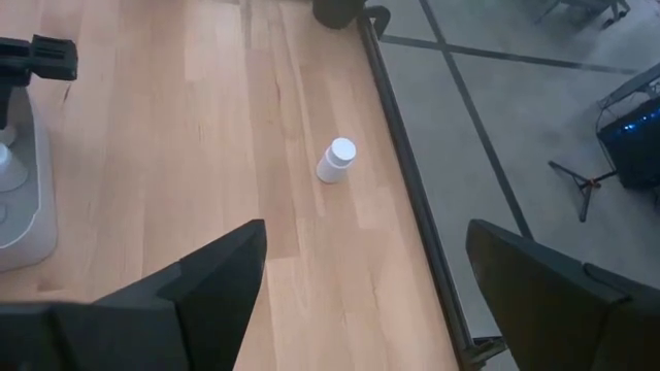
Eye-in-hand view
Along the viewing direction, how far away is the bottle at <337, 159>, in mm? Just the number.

460

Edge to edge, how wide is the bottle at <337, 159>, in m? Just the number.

0.038

